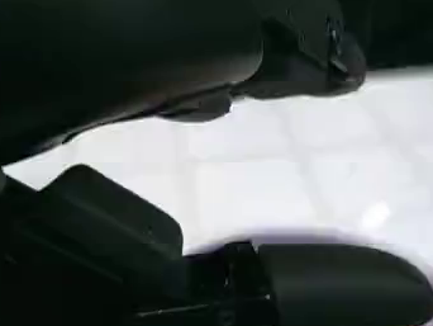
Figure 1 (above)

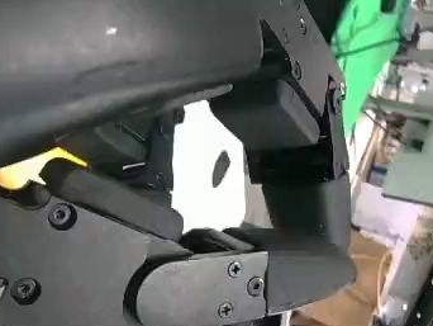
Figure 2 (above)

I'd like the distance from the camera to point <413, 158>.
1.352 metres.
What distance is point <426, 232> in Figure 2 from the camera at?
5.343 metres.
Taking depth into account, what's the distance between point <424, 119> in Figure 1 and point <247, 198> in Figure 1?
0.204 metres.
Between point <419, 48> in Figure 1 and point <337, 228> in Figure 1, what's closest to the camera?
Point <337, 228> in Figure 1.
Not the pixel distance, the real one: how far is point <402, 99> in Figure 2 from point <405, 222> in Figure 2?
4.238 metres.
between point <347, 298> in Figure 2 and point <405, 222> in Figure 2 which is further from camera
Point <405, 222> in Figure 2.
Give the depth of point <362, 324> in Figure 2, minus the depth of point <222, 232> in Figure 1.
0.977 metres.
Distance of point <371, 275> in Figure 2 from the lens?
1.371 metres.
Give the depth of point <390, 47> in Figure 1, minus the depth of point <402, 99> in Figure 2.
-0.742 metres.
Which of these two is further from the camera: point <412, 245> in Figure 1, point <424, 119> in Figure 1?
Point <424, 119> in Figure 1.
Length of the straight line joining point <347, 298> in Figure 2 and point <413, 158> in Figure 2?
0.438 metres.
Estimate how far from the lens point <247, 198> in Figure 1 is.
0.369 metres.
